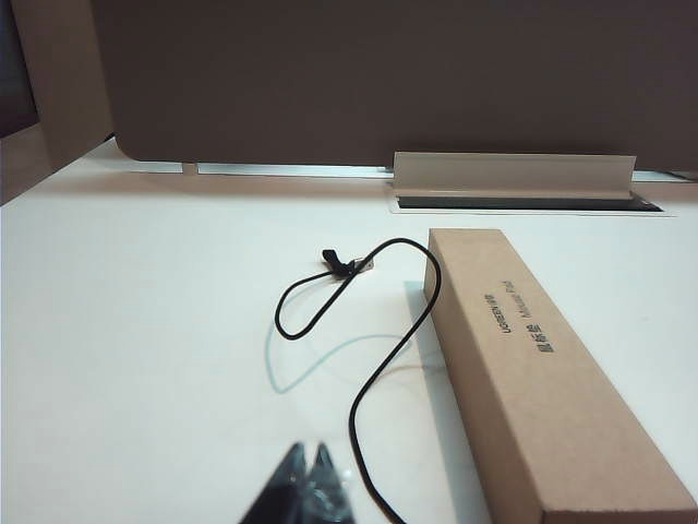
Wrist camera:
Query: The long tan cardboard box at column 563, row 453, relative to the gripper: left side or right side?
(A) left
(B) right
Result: B
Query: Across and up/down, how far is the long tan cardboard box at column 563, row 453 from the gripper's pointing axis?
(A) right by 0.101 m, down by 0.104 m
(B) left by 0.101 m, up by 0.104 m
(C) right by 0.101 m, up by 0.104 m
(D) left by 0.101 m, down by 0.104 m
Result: A
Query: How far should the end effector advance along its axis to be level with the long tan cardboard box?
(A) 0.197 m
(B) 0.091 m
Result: B
